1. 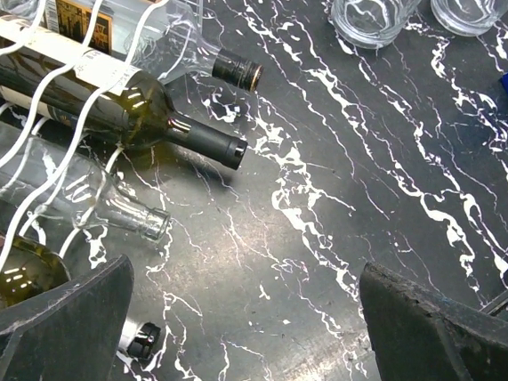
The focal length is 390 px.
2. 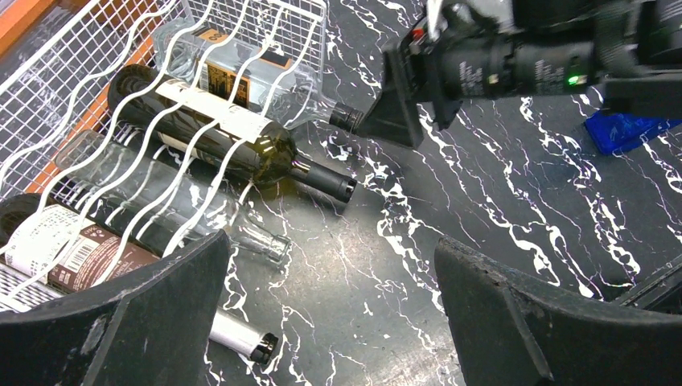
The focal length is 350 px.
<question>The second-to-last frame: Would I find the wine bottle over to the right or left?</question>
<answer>left</answer>
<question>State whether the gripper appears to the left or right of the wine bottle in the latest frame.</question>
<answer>right</answer>
